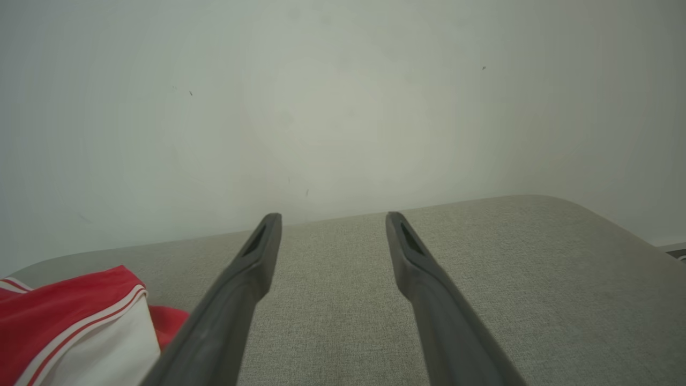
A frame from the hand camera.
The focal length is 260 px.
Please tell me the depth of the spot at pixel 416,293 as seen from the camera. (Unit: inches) 3.0 inches.
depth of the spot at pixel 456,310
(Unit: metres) 0.064 metres.
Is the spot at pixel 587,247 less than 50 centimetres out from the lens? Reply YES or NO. YES.
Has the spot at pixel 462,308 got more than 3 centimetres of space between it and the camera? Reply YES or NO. YES.
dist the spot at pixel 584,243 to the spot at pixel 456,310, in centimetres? 33.1 centimetres.
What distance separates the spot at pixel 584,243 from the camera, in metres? 0.285 metres.
